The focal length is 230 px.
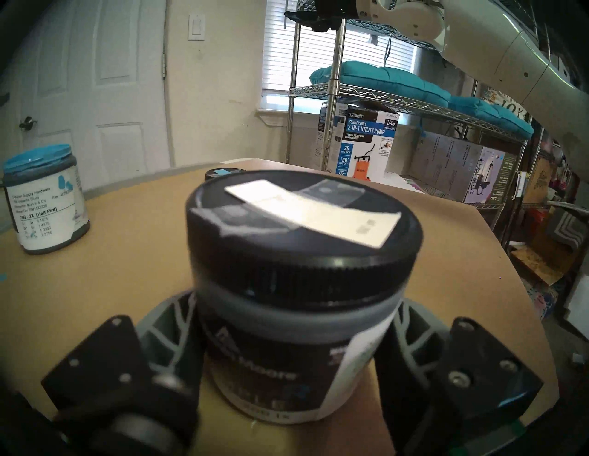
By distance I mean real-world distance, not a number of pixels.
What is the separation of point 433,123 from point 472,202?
1.830ft

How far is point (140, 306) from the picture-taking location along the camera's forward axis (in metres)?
0.118

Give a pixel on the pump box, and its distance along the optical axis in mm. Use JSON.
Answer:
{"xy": [367, 144], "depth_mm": 729}

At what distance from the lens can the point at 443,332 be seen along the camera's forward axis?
2.59 inches

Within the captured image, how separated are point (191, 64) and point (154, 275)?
1.043 metres

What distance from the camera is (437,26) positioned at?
0.226 meters

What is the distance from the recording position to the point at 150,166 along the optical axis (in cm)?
100.6

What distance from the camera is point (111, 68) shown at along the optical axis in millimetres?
756

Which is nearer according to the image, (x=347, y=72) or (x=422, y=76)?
(x=347, y=72)

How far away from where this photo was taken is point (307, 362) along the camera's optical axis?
0.187 ft

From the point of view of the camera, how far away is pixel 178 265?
6.08 inches

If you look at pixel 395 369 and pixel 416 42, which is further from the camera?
pixel 416 42

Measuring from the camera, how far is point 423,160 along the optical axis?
123.3 centimetres

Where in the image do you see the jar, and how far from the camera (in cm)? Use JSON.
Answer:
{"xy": [299, 285], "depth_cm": 4.7}

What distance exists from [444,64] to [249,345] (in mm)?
1721

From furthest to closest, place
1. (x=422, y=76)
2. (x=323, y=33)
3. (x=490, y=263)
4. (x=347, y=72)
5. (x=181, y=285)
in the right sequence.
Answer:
(x=422, y=76)
(x=323, y=33)
(x=347, y=72)
(x=490, y=263)
(x=181, y=285)

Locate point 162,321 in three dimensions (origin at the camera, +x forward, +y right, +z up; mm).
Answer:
(74, -47, -34)

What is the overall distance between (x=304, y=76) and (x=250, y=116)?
33.4cm

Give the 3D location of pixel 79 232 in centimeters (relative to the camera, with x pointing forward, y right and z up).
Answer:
(16.3, -18.5, -0.5)
